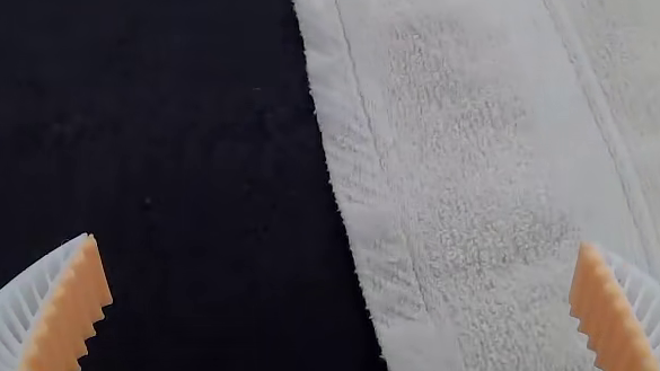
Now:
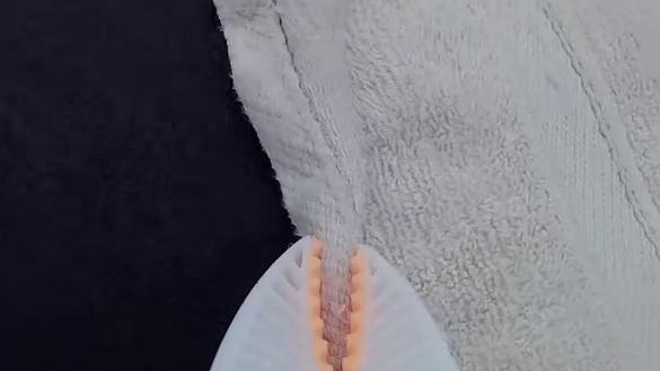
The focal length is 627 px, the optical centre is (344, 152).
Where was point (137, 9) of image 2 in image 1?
out of view
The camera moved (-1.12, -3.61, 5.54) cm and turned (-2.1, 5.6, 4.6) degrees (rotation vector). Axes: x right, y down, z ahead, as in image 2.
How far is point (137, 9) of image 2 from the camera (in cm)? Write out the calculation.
Same point in image 1: out of view, so can't triangulate
Estimated depth ~ 13.3 cm
